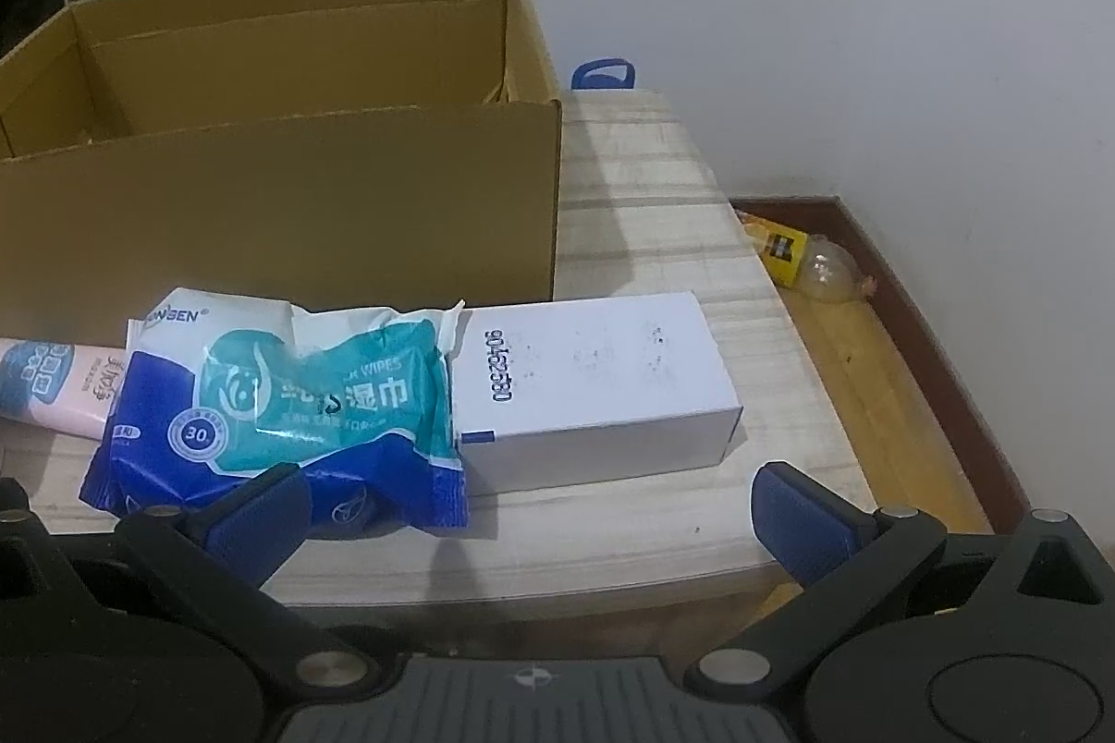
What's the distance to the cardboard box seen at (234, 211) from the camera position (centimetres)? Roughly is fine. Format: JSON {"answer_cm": 23}
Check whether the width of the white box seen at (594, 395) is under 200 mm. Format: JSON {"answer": true}
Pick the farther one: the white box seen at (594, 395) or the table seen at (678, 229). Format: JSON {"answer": "table"}
